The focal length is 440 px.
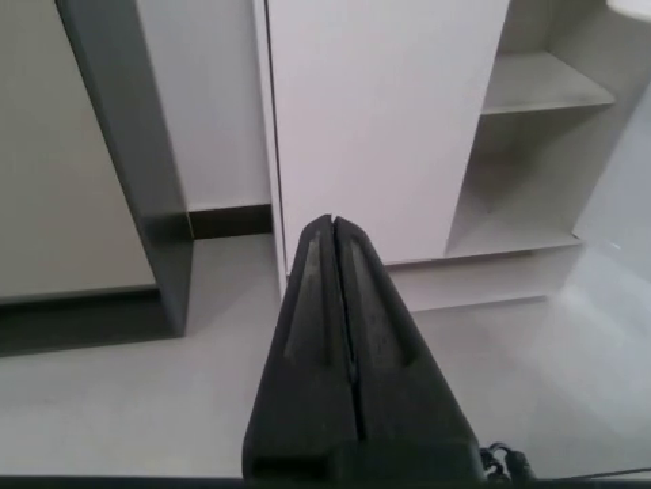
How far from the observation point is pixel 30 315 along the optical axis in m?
0.50

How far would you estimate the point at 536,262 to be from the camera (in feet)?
2.01

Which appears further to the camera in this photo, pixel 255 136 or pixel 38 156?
pixel 255 136

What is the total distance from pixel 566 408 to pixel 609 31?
1.316 ft

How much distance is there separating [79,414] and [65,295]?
0.14 metres

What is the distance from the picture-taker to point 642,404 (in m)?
0.52

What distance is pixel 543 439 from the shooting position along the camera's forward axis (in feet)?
1.58

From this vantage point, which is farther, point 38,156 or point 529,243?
point 529,243

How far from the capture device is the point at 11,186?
378 millimetres

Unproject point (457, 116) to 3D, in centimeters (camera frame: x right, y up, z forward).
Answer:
(11.5, 11.2, 39.6)

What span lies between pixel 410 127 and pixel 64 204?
32.6 cm

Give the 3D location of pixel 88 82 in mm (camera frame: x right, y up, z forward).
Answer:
(-187, 128, 336)

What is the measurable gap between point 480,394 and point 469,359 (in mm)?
47

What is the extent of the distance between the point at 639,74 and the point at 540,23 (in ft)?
0.50

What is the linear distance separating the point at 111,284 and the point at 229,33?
0.32 meters

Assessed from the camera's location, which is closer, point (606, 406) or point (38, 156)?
point (38, 156)

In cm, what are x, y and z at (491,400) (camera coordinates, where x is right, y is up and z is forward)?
(18.9, -17.8, 51.2)

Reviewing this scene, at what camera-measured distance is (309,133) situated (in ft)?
1.28

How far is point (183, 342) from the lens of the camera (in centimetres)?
55.9

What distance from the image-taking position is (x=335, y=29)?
0.33m

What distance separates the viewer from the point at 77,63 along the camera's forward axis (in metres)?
0.32
